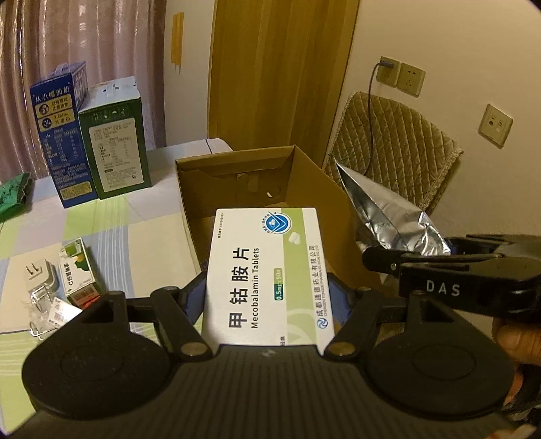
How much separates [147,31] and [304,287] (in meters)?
1.421

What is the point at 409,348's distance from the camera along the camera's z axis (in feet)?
0.179

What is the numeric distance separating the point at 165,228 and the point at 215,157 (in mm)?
160

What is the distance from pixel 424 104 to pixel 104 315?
814 millimetres

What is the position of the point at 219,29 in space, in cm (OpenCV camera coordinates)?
(-12.5, -47.3, 50.6)

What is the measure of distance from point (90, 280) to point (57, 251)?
0.500 ft

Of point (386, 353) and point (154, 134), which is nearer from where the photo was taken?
point (386, 353)

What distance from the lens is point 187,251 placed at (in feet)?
1.303

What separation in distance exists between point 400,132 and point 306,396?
75.9cm

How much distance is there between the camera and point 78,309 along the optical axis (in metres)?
0.237

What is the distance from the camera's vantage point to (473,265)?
98mm

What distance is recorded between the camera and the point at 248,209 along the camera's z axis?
6.54 inches

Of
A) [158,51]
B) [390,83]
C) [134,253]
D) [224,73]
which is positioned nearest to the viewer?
[134,253]

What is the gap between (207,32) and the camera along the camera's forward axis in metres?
0.534

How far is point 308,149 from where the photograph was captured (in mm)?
953

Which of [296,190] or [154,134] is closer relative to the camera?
[296,190]

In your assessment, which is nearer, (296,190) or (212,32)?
(296,190)

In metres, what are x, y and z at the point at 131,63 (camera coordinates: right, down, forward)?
(-0.721, -0.799, 1.006)

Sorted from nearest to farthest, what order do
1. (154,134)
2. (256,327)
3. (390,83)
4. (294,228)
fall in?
(256,327) < (294,228) < (390,83) < (154,134)

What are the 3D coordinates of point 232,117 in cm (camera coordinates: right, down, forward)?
(-10.7, -28.8, 69.6)

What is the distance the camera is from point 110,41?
0.863 meters

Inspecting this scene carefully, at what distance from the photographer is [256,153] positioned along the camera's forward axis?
408 mm

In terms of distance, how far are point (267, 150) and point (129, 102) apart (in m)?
0.271
